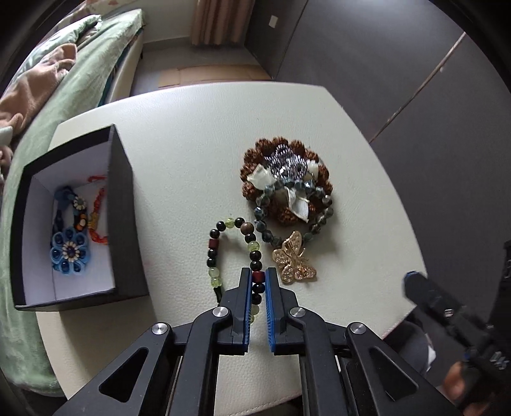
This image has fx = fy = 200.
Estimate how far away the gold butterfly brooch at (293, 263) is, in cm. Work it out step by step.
Real size: about 3.5 cm
Edges: (284, 241), (301, 281)
Size in pixels = sqrt((301 - 284)^2 + (281 - 241)^2) = 43 px
Depth = focal length * real size / size in pixels = 200 * 3.5 / 43 = 16.3 cm
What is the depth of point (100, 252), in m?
0.119
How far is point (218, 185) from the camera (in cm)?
16.6
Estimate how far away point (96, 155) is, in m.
0.112
